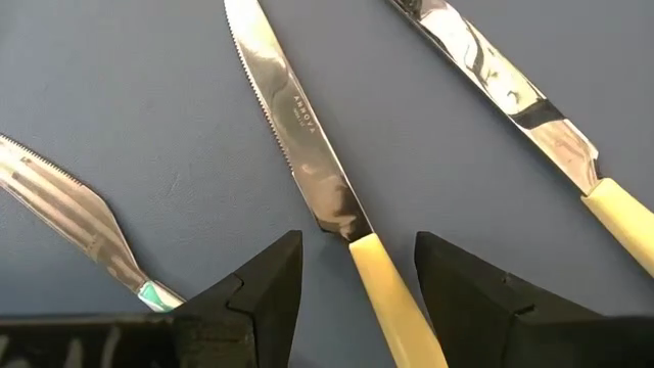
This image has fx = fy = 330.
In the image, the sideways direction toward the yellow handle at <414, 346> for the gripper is right.
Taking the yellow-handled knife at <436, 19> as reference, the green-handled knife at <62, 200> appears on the left side in the photo.
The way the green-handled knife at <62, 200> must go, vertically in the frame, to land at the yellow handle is down.
